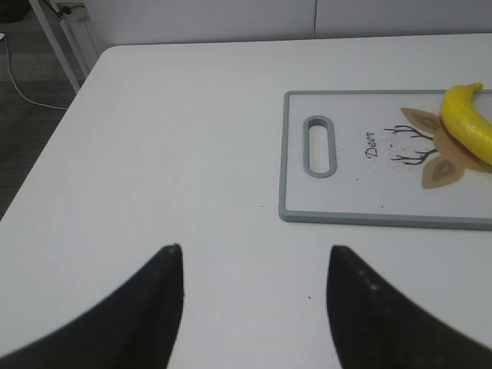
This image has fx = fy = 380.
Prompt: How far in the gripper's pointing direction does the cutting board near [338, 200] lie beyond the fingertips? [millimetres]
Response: Estimated 285 millimetres.

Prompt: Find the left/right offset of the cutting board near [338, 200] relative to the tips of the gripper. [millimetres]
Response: Roughly 97 millimetres right for the cutting board near [338, 200].

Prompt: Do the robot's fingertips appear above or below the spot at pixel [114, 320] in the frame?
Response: The robot's fingertips appear above the spot at pixel [114, 320] in the frame.

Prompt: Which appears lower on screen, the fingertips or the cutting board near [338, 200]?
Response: The fingertips are lower in the photo.

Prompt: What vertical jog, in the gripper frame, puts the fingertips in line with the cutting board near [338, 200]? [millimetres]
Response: The gripper's vertical error to the cutting board near [338, 200], expressed in its own frame, is 104 millimetres down.

